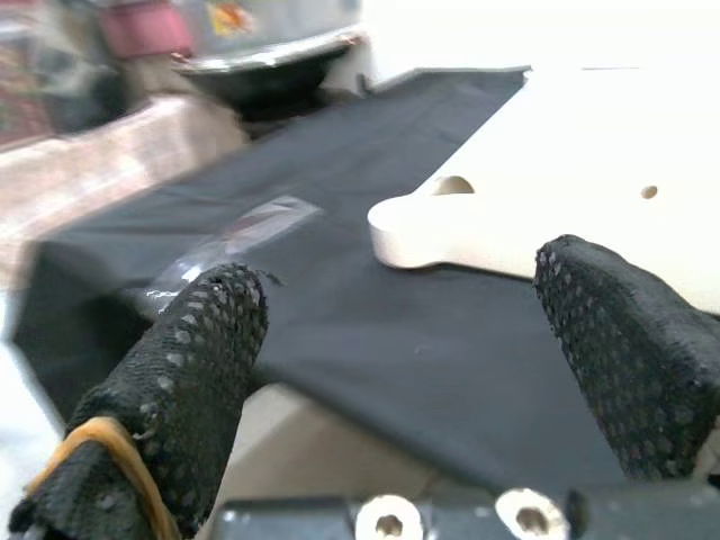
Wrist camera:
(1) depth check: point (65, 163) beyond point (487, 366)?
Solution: yes
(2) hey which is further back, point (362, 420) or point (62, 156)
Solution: Point (62, 156), it's more distant.
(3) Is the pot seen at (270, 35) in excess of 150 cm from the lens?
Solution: no
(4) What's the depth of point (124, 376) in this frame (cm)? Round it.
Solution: 6 cm.
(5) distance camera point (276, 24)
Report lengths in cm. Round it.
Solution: It's roughly 82 cm from the lens.
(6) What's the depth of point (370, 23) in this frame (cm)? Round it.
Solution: About 97 cm.
